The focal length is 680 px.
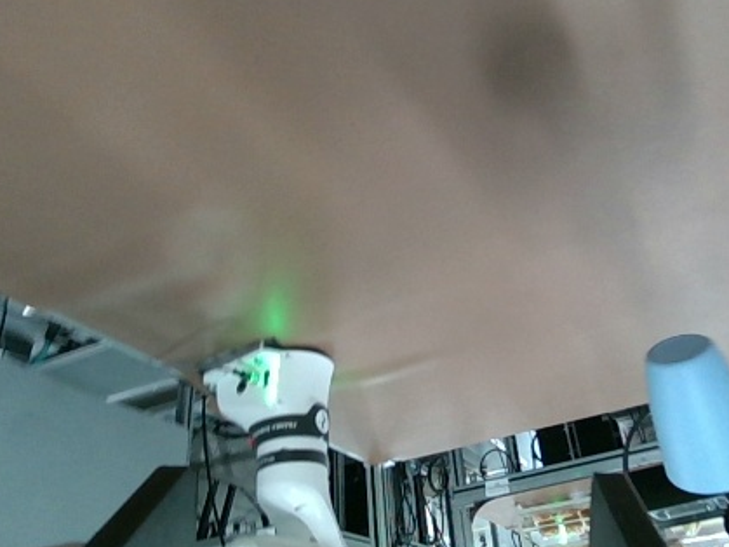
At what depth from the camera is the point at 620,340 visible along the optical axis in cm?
118.1

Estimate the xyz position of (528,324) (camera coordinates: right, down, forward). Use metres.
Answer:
(0.272, 0.085, 1.101)

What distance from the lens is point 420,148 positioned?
717 mm

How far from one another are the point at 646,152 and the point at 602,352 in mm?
576

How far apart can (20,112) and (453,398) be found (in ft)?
3.14

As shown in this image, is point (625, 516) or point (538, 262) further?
point (538, 262)

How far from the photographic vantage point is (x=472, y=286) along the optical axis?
979 mm

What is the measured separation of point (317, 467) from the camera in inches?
41.72

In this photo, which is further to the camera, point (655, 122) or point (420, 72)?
point (655, 122)

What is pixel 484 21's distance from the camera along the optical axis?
57.7cm

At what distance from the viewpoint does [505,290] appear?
996 mm

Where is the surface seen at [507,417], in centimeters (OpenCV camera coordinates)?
(31.8, 31.8, 148.1)

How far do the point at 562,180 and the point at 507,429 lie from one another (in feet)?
3.00

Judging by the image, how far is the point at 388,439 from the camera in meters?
1.56

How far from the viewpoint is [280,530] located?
1.03 metres

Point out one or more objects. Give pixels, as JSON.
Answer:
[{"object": "cup", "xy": [703, 413]}]

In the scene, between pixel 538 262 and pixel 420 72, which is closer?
pixel 420 72

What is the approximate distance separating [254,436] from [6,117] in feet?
2.03
